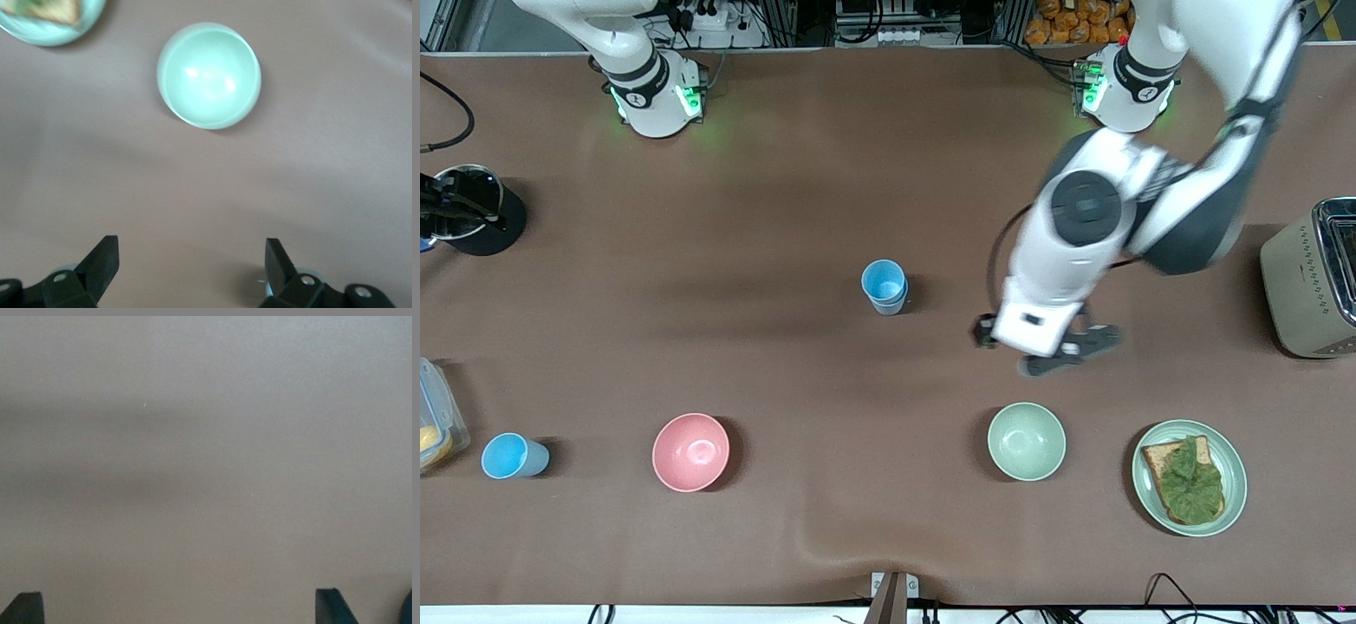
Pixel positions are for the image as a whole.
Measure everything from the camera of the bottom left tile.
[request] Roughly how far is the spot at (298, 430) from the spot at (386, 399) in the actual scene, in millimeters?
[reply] I get 115 mm.
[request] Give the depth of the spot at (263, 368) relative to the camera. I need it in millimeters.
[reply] The depth is 557 mm.
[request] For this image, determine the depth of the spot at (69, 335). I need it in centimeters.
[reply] Approximately 55.6 cm.
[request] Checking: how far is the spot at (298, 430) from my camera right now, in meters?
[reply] Somewhere near 0.574 m.
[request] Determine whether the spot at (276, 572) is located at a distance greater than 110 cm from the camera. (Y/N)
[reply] N
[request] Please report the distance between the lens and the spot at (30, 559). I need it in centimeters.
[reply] 63.5 cm from the camera.
